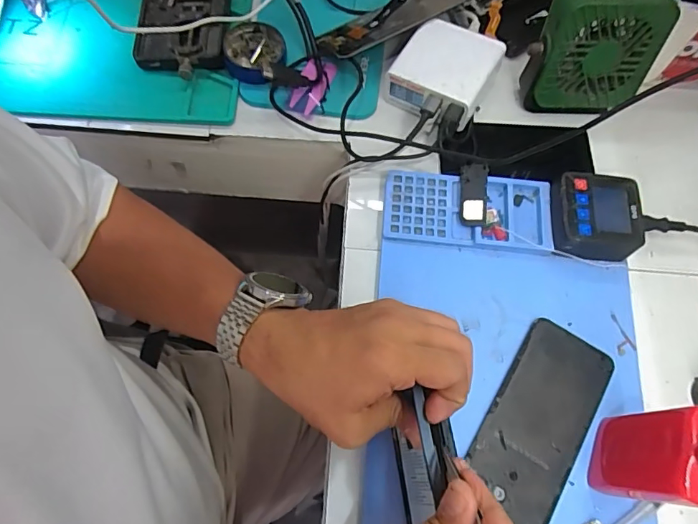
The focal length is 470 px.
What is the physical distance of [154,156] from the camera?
19.39 inches

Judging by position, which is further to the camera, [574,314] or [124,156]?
[124,156]

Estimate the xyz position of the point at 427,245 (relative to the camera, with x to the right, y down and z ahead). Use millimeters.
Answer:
(69, -13, 416)

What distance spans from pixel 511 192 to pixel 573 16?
5.77 inches

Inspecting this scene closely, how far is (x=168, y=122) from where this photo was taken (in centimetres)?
45.8

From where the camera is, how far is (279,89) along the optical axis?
0.460 meters

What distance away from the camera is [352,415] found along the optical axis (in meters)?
0.277

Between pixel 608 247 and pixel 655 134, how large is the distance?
0.582 ft

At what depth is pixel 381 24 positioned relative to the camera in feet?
1.559

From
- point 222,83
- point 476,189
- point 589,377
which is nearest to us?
point 589,377

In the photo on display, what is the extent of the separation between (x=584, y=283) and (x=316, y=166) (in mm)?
278

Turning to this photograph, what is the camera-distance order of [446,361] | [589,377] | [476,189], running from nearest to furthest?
[446,361]
[589,377]
[476,189]

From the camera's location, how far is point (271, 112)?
1.530ft

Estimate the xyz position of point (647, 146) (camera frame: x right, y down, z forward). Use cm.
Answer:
(30.5, -11.6, 49.1)

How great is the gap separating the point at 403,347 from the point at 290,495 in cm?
37.6

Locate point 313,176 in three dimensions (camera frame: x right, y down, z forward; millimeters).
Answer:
(-38, -91, 511)

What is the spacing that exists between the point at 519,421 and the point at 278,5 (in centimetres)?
43.8

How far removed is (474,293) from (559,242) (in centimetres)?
8.3

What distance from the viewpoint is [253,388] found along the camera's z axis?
1.734 ft

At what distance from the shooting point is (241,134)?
460mm

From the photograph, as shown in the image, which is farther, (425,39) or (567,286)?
(425,39)

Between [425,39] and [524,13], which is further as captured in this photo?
[524,13]

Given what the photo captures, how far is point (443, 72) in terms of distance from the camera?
1.464ft
